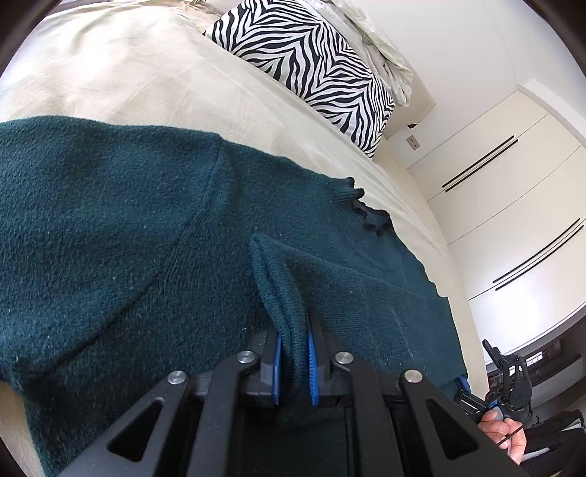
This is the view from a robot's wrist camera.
Pixel (x=339, y=67) and pixel (x=347, y=370): which one is nearer to the camera? -> pixel (x=347, y=370)
Assess if the teal sweater at (x=105, y=234) is at a larger distance from the camera than pixel (x=181, y=118). -> No
ok so pixel (x=293, y=360) and pixel (x=478, y=244), which one is further away from the camera in this shot -> pixel (x=478, y=244)
What depth would a depth sensor at the camera report for pixel (x=251, y=285)? (in cm) Just the number. -> 11.9
Let me know the depth of pixel (x=412, y=383). (in cm) Just the number. -> 6.0
Report the point-to-point distance between pixel (x=293, y=360) and the teal sweater at (x=105, y=234). (in cm) Just the number. -> 10.3
